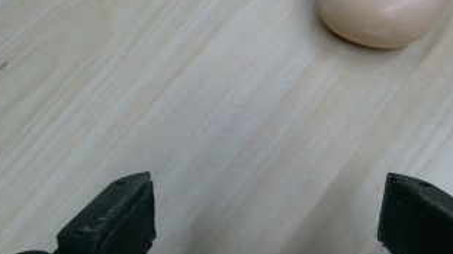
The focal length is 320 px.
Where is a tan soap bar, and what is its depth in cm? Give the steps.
Pixel: (384, 22)
Edge pixels: (327, 23), (434, 23)
Apparent span = 434 − 327 = 107 px
Actual span ≈ 4.3 cm
Depth = focal length × actual span / apparent span = 320 × 4.3 / 107 = 12.9 cm
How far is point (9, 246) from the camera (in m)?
0.130
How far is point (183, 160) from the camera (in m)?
0.135
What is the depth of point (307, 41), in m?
0.147
